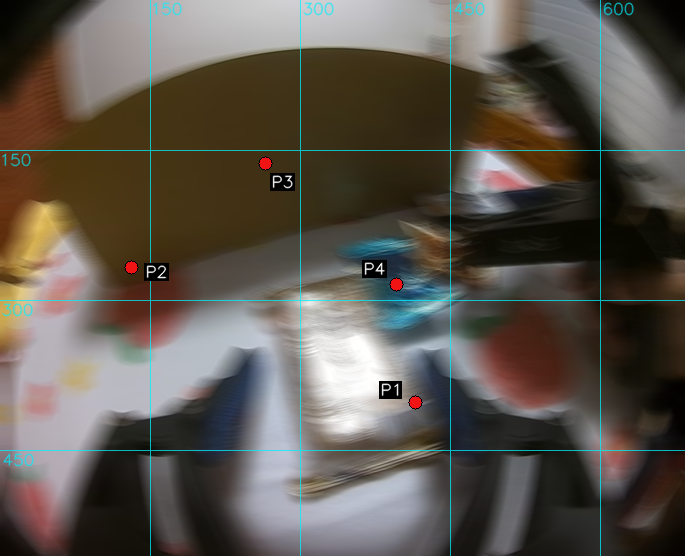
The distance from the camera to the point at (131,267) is 5.6 inches.
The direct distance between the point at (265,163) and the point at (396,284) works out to 3.8 inches.
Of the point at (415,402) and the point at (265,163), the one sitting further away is the point at (265,163).
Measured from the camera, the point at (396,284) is 5.2 inches away.
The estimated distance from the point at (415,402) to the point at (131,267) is 7.6 inches.
